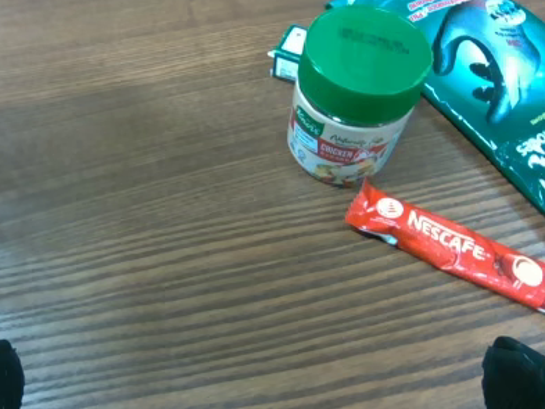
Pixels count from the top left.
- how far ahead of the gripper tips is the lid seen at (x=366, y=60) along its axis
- around 0.161 m
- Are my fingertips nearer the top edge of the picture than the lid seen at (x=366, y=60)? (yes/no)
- no
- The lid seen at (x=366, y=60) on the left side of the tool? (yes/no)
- no
